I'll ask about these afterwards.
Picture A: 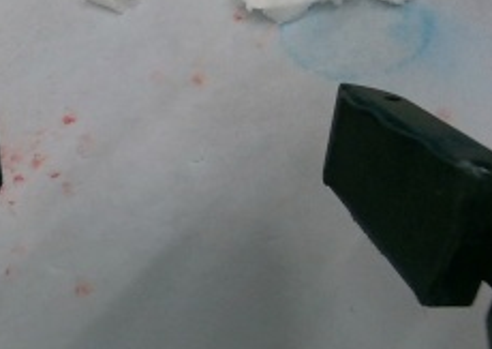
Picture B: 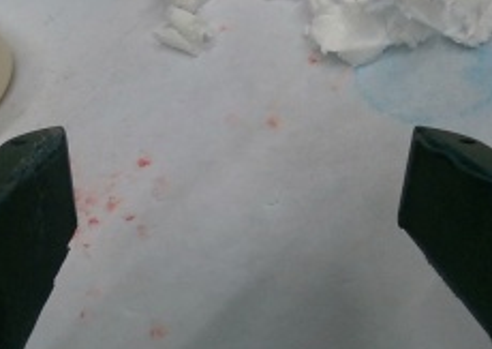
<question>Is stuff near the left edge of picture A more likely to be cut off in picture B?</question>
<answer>No.</answer>
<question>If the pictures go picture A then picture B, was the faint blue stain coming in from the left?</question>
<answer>Yes.</answer>
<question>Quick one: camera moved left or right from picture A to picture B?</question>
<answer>Left.</answer>
